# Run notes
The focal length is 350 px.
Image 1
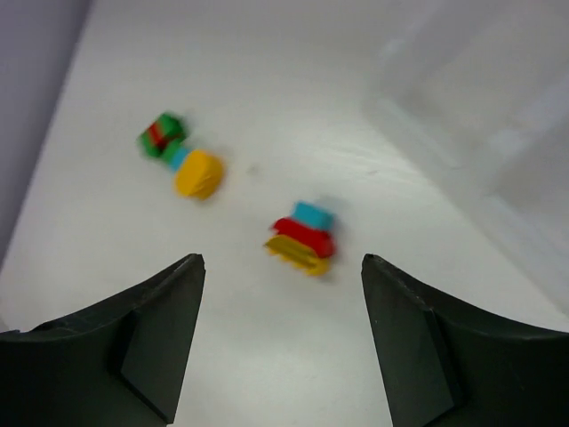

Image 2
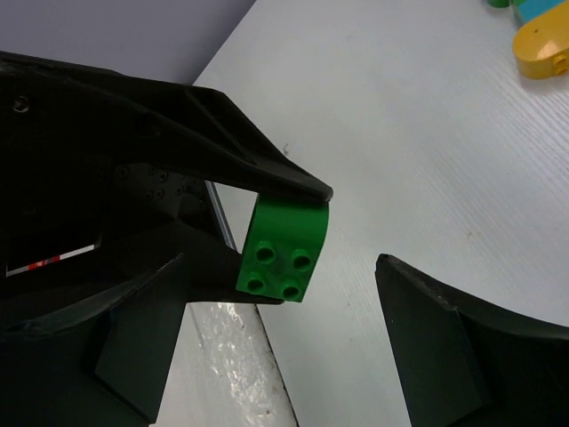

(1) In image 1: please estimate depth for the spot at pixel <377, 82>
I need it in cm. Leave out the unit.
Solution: 35.7
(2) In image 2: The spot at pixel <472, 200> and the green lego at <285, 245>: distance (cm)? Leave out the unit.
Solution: 23.9
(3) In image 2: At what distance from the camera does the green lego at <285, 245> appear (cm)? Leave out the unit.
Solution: 14.5
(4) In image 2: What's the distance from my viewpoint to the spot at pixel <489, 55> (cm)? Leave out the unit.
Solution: 32.4
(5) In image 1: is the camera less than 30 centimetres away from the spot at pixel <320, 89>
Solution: no
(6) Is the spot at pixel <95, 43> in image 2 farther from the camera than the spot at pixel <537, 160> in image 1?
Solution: yes
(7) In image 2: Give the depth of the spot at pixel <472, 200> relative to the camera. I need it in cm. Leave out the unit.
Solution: 31.2
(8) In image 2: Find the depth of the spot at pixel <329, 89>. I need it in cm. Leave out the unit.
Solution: 44.1
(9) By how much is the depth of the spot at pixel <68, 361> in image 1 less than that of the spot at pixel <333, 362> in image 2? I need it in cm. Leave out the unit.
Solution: 31.4
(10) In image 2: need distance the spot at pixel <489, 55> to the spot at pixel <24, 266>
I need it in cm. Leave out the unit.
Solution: 38.9
